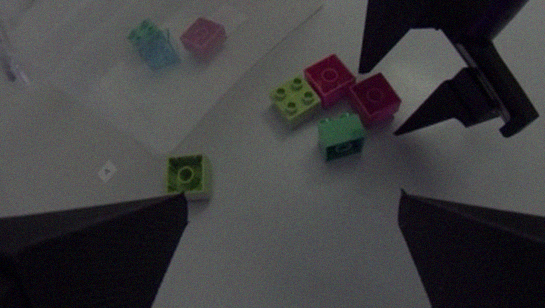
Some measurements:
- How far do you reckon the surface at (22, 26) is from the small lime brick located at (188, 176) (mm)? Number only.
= 190
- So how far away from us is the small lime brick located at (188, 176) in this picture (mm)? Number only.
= 269
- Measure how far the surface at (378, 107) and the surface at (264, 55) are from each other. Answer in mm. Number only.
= 120
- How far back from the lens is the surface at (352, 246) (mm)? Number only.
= 245
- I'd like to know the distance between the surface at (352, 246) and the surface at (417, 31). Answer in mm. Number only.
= 216
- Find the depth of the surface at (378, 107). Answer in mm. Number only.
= 265
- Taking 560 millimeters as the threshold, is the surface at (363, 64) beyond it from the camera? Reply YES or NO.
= NO
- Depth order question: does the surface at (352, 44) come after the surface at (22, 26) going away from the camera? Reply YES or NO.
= YES
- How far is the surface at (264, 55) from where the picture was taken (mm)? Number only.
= 315
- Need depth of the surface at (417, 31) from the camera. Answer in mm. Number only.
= 305
